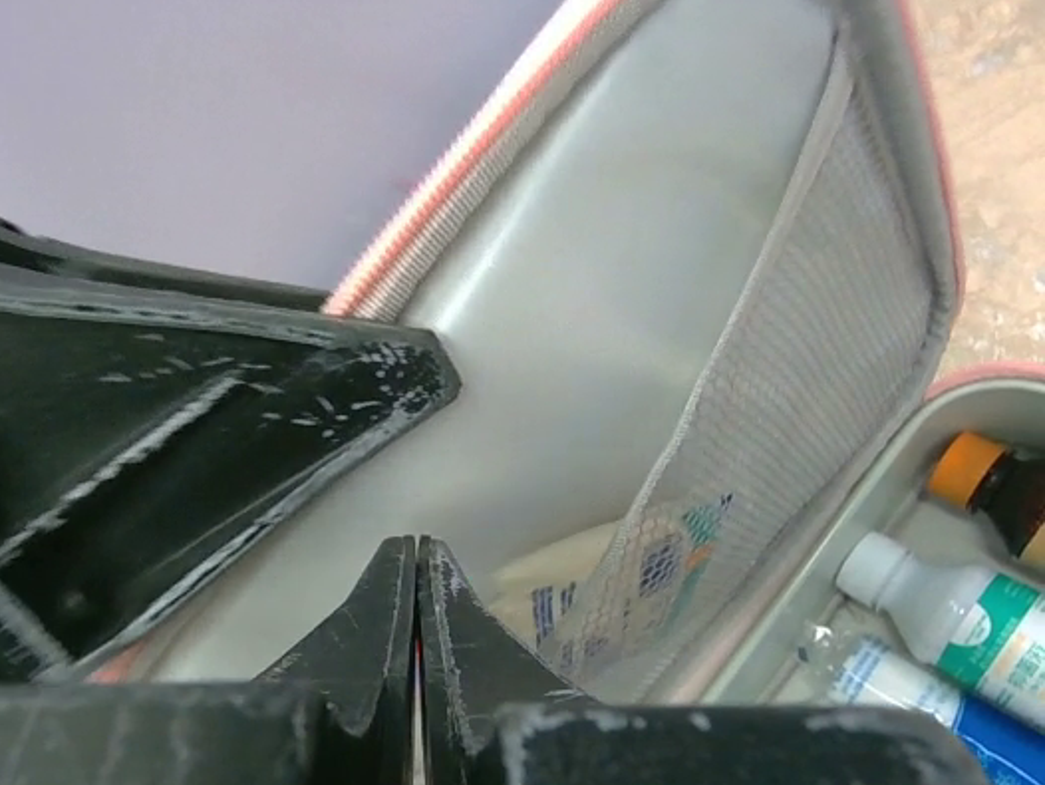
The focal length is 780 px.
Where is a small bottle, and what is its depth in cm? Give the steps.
Position in the image: (972, 623)
Edges: (932, 665), (985, 570)
Apparent size = sqrt((985 - 932)^2 + (665 - 570)^2) = 109 px
Real size: about 4.1 cm
Depth = focal length * real size / apparent size = 780 * 4.1 / 109 = 29.3 cm
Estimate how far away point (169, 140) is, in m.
0.500
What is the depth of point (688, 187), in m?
0.146
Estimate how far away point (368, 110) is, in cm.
56.2
